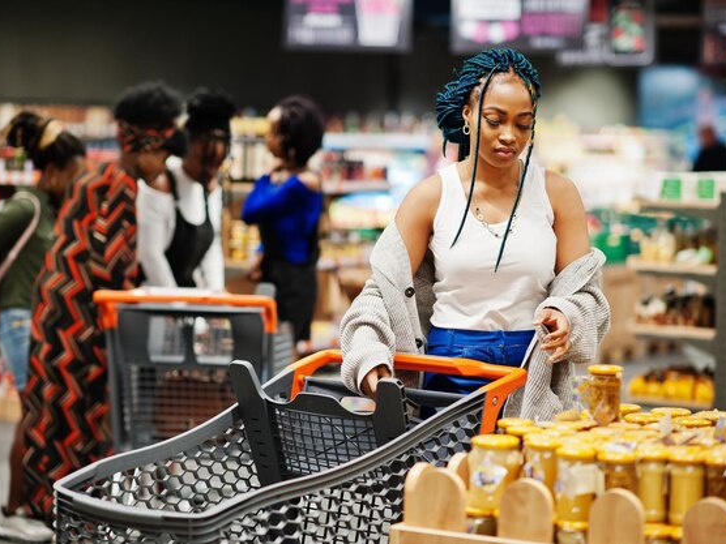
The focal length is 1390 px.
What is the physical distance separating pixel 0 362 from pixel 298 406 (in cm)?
595

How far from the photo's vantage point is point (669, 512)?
7.47 feet

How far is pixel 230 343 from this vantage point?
4787mm

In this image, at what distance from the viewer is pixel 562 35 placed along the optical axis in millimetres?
10563

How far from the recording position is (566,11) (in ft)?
34.8

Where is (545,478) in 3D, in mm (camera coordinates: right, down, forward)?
(303, 343, 2306)

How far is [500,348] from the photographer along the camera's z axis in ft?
10.6

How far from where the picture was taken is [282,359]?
5.09 m

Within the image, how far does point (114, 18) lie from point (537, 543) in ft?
39.2

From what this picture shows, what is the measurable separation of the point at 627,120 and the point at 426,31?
587cm

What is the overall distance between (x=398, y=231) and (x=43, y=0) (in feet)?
35.1

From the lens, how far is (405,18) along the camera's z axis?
10.5 metres

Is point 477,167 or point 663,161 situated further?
point 663,161

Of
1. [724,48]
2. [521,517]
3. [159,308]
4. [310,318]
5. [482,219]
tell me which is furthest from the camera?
[724,48]

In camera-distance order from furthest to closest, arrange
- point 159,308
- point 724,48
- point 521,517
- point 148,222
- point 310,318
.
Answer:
point 724,48, point 310,318, point 148,222, point 159,308, point 521,517

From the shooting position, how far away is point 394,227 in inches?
127

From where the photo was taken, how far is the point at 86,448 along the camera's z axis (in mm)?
5166

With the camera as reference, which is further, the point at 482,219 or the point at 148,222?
the point at 148,222

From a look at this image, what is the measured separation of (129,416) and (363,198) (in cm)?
627

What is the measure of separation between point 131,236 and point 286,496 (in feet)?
9.32

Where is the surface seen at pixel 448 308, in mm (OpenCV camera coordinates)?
(202, 86, 3267)

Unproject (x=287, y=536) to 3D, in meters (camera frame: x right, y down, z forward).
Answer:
(-0.13, 0.46, 2.42)

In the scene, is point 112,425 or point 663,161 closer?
point 112,425
